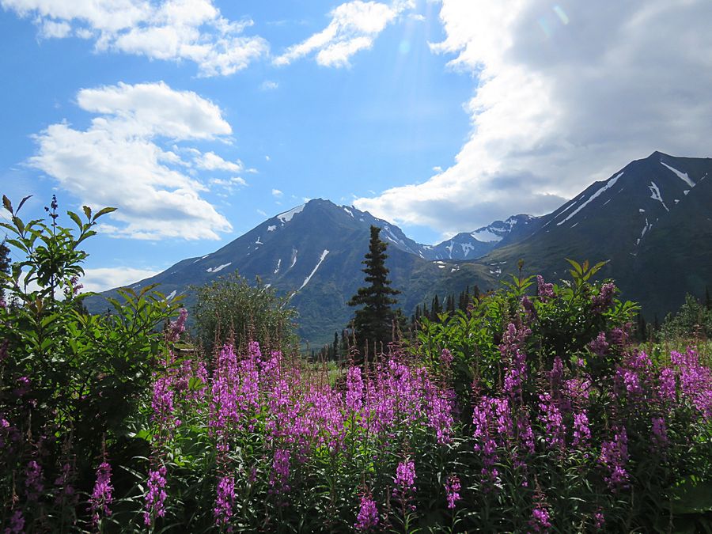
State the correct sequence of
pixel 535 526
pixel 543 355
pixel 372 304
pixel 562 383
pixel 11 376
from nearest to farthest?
pixel 535 526, pixel 11 376, pixel 562 383, pixel 543 355, pixel 372 304

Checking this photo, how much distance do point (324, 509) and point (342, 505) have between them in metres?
0.21

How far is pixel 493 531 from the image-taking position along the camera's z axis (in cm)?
393

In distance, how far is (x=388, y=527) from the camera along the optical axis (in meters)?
3.90

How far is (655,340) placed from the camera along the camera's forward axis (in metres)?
7.55

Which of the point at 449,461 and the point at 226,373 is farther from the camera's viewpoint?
the point at 226,373

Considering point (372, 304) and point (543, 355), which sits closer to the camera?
point (543, 355)

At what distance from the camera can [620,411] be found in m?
4.91

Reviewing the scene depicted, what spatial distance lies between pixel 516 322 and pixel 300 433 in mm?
3368

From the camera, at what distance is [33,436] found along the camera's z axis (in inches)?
165

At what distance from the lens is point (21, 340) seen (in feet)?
13.9

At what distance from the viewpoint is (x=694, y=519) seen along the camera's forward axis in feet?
14.5

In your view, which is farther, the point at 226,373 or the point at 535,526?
the point at 226,373

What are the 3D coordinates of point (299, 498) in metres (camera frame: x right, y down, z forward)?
(-0.62, 2.55, 4.39)

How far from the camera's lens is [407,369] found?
6.00m

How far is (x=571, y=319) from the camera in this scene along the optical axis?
6188mm

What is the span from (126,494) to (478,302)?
5634mm

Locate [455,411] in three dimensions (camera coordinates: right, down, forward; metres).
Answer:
(1.30, 1.89, 5.20)

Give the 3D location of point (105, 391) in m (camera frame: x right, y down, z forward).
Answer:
(-2.72, 1.35, 4.32)

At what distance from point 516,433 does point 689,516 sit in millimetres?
2036

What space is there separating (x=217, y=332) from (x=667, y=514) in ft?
19.4

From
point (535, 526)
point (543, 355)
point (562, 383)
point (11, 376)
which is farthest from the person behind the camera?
point (543, 355)

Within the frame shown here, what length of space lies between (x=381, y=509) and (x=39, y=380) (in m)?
3.92
